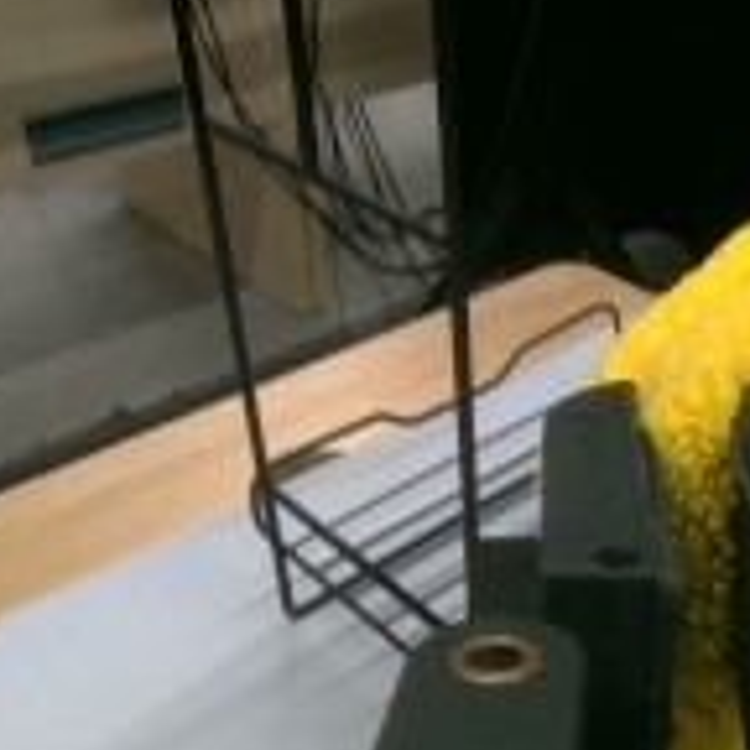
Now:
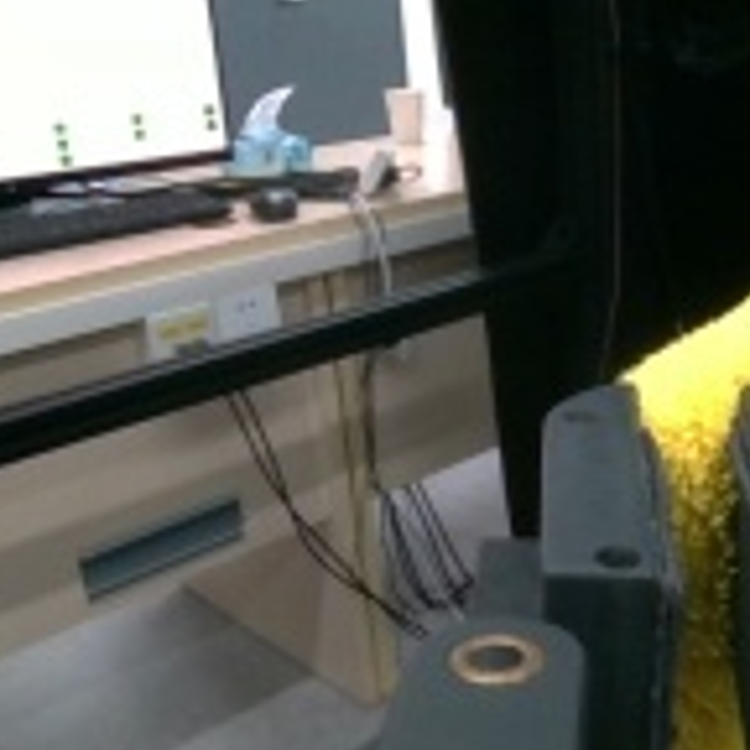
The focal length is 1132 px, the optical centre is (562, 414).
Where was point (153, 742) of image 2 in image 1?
[94, 328]
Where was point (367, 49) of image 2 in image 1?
out of view
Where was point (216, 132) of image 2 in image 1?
out of view
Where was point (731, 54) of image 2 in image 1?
out of view
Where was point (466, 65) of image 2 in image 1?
out of view
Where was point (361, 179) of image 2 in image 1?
out of view
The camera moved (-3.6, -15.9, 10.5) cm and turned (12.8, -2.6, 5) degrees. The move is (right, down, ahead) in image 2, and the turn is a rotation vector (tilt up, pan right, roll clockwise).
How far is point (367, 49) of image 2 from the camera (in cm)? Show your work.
Same point in image 1: out of view, so can't triangulate
Depth by eye ≈ 494.4 cm
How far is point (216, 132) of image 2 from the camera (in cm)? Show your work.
Same point in image 1: out of view, so can't triangulate
Depth by eye ≈ 158.9 cm
